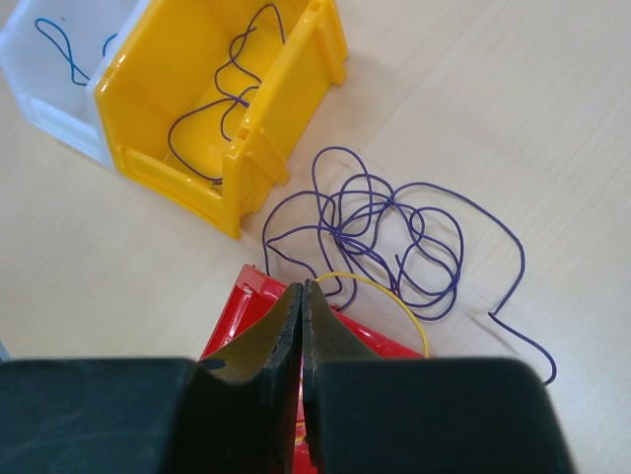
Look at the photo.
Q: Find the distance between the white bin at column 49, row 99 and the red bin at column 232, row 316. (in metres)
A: ~0.261 m
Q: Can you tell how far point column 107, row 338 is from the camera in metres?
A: ~0.306 m
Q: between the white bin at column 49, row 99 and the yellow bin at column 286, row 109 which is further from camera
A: the white bin
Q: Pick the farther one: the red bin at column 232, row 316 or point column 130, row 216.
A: point column 130, row 216
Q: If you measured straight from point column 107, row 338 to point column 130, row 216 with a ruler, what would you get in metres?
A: ~0.099 m
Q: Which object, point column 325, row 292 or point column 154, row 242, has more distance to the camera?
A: point column 154, row 242
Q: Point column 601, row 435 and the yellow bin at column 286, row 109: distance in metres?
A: ~0.261 m
